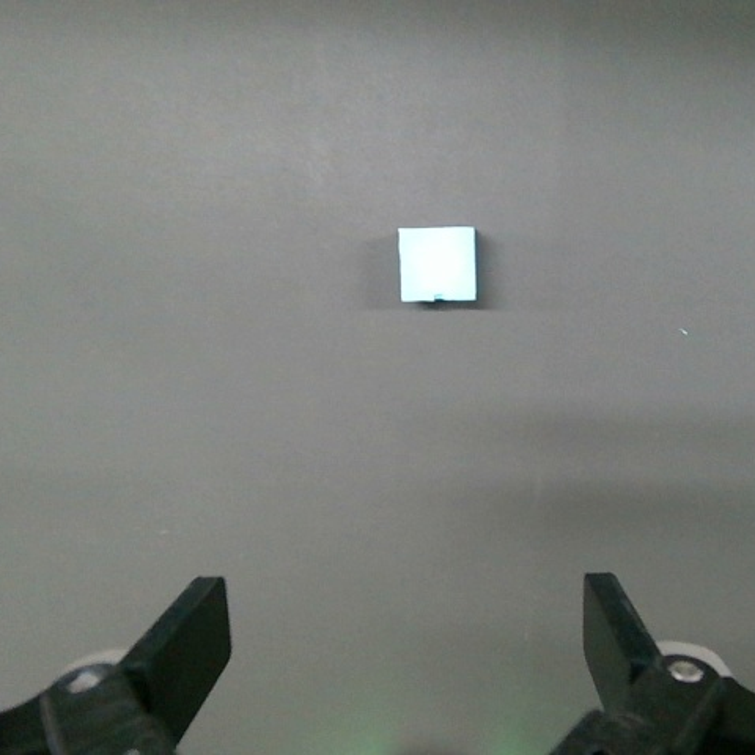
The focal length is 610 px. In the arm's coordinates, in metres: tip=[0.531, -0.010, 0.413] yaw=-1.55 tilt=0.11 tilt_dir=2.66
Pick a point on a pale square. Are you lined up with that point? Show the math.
Pale square: pixel (436, 263)
Going straight down, the gripper lands at: (458, 371)
Error right in the picture ≈ -0.016 m
Error up in the picture ≈ 0.099 m
Picture right, in the arm's axes = (cos(yaw), sin(yaw)) = (cos(-1.55), sin(-1.55)) = (0.021, -1.000)
Picture up, in the arm's axes = (-sin(yaw), cos(yaw)) = (1.000, 0.021)
Move = error right × picture right + error up × picture up = -0.016 × (0.021, -1.000) + 0.099 × (1.000, 0.021) = (0.099, 0.018) m
Goal = tip + move = (0.531, -0.010) + (0.099, 0.018) = (0.630, 0.008) m
Distance to move = √(0.099² + 0.018²) = 0.101 m
Lined up (within 0.02 m)? 0.101 ≥ 0.02, so no
